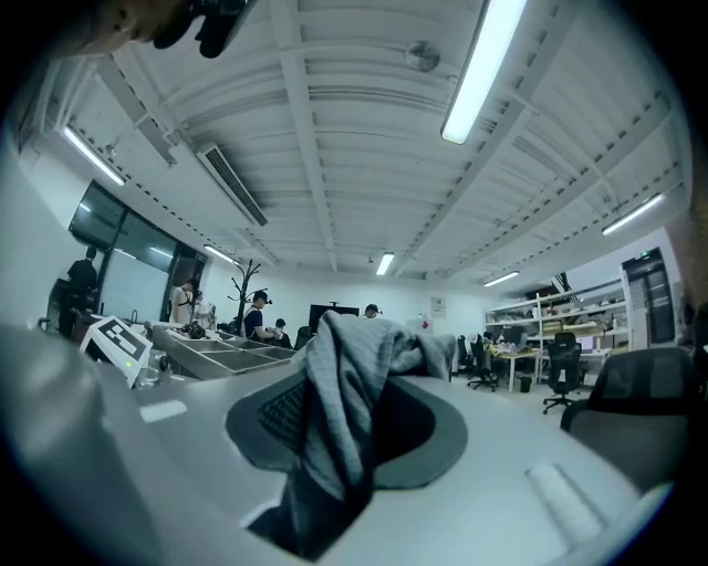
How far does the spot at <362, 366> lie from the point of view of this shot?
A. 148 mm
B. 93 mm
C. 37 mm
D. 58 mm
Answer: B.
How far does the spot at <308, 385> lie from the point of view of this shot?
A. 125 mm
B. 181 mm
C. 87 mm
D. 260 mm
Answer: C.
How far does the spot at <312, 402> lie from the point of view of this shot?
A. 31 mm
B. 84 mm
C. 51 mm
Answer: B.
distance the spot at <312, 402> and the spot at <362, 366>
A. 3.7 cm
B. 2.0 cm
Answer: A.
